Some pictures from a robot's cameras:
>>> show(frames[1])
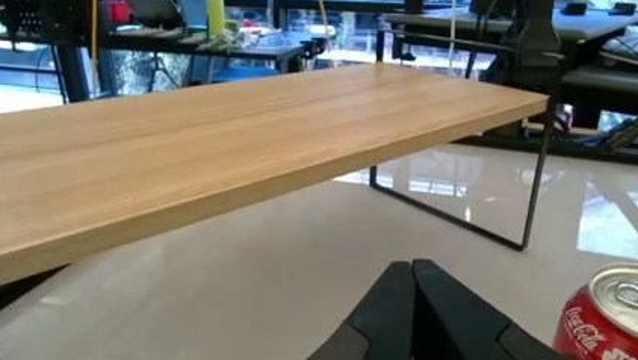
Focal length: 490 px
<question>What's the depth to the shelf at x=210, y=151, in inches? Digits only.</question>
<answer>10.4</answer>
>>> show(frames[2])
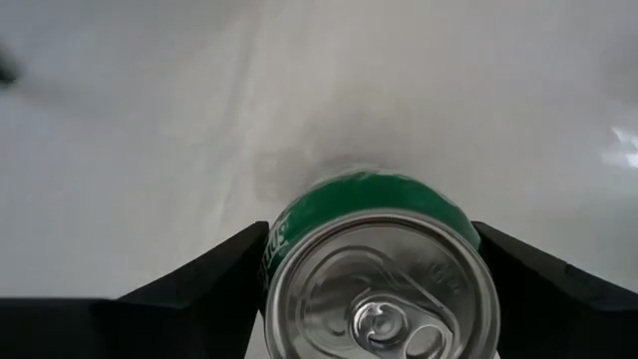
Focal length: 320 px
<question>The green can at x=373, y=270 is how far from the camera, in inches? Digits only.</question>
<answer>3.2</answer>
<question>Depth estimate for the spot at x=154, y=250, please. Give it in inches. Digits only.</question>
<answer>8.4</answer>
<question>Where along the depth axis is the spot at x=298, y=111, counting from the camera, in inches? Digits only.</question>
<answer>7.9</answer>
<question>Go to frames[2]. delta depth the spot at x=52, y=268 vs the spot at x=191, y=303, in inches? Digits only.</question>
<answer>6.1</answer>
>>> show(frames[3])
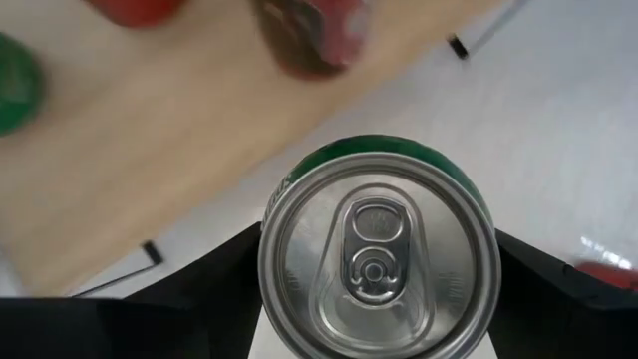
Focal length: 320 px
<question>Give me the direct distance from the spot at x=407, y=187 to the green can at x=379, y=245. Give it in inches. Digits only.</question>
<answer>0.6</answer>
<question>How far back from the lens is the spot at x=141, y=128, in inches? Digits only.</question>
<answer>8.0</answer>
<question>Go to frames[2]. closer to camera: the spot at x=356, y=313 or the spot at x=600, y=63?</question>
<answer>spot at x=356, y=313</answer>
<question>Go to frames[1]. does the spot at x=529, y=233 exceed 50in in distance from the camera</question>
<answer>no</answer>
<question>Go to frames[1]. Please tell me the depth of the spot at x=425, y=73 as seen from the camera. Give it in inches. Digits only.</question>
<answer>18.4</answer>
